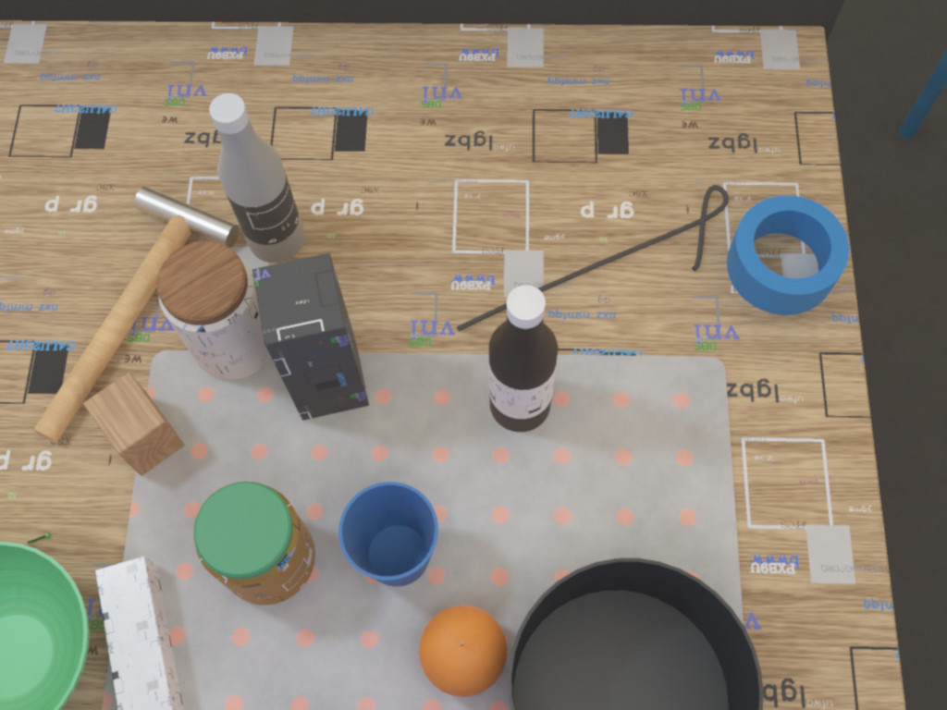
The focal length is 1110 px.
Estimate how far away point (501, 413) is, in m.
1.038
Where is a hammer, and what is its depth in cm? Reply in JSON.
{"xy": [132, 299], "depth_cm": 110.7}
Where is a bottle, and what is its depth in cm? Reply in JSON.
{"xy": [522, 363], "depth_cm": 92.5}
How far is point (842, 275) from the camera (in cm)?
112.9
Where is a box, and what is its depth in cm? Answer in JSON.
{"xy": [311, 336], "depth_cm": 90.7}
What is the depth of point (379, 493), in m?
0.963
